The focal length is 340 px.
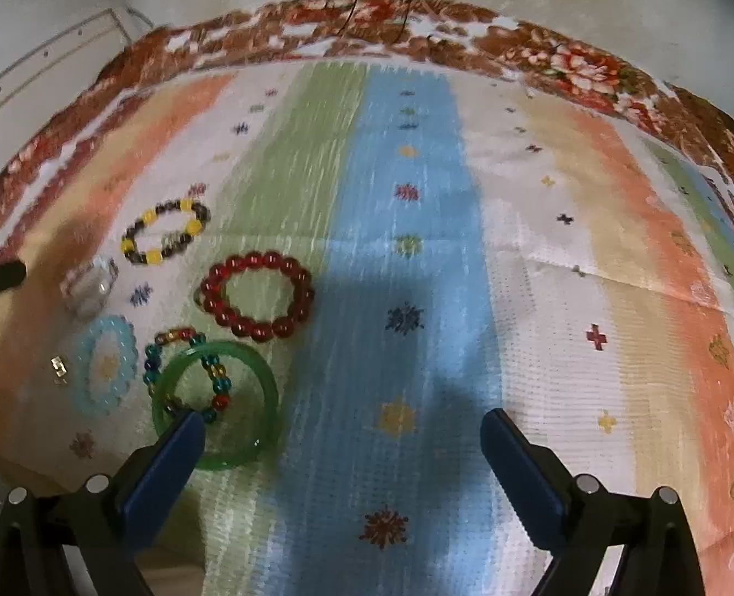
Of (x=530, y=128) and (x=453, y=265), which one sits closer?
(x=453, y=265)

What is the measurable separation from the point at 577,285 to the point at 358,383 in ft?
0.585

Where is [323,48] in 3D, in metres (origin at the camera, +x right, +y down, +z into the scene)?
(-0.074, -0.483, 0.515)

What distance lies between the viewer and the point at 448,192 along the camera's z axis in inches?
10.63

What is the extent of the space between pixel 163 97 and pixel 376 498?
0.649m

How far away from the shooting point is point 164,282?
21.6 centimetres

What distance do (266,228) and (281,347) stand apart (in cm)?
10.3

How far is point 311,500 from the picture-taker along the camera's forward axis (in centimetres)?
14.3

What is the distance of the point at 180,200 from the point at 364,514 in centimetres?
28.7

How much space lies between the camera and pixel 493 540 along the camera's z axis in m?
0.125

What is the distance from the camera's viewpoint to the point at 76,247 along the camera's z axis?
0.239 metres

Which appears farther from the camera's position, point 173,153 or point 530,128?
point 530,128

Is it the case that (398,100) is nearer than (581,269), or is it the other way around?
(581,269)

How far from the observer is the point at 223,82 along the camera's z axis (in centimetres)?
44.0

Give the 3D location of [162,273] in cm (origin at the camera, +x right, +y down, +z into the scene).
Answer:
(-15.3, -2.1, 22.1)

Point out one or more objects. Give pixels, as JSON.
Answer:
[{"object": "green bangle", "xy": [213, 403]}]

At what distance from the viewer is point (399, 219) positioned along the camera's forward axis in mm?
250

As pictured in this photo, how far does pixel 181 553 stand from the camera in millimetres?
120
